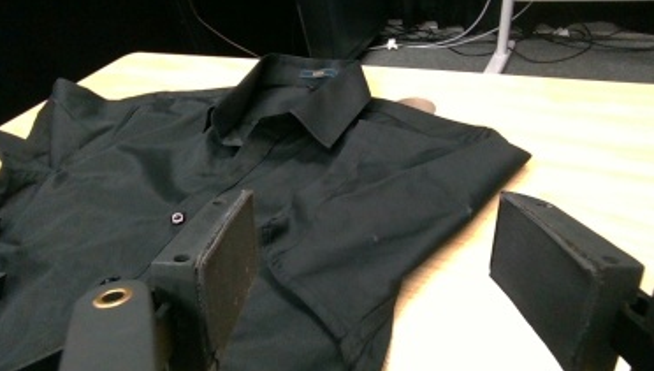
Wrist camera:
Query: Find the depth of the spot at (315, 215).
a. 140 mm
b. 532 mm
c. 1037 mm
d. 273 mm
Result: d
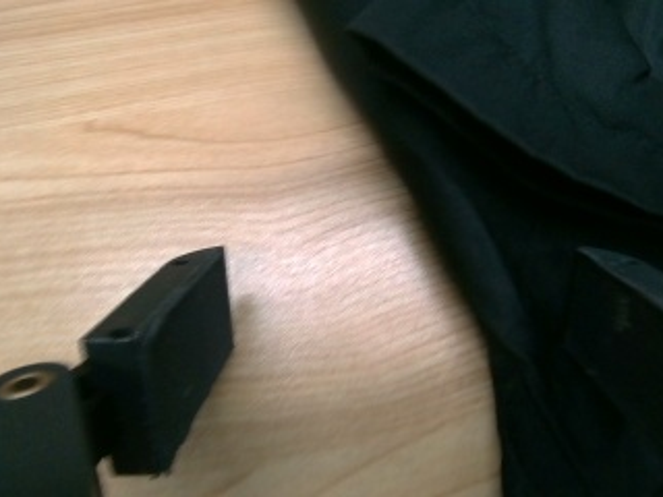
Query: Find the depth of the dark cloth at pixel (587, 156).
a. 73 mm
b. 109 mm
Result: b
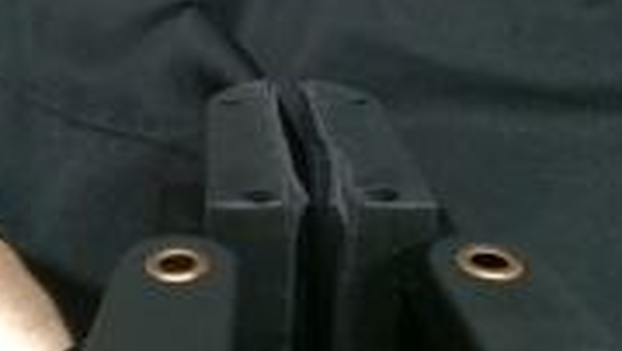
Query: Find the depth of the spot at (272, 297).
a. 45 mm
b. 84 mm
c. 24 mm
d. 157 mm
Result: b
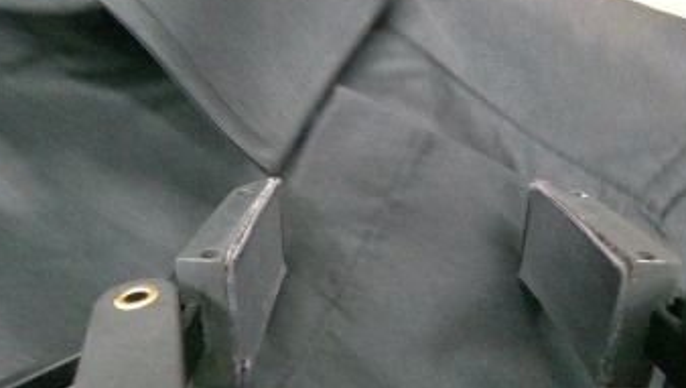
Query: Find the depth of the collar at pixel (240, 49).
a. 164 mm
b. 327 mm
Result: a
